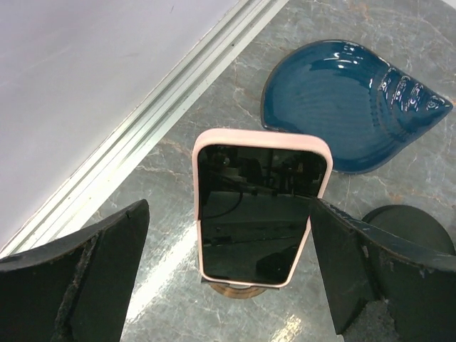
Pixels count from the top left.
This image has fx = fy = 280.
Please say distance from gripper finger tip until the blue shell-shaped dish at (353, 110).
(A) 12.8 centimetres
(B) 18.0 centimetres
(C) 35.6 centimetres
(D) 25.3 centimetres
D
